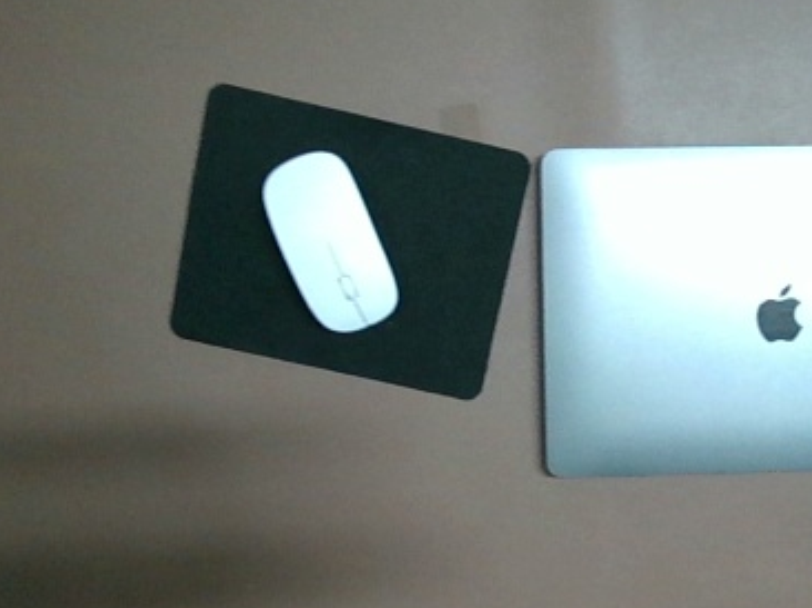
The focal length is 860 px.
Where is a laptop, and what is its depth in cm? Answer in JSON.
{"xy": [764, 307], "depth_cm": 55.8}
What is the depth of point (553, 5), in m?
0.529
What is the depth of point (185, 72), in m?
0.528
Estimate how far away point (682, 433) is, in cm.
57.0
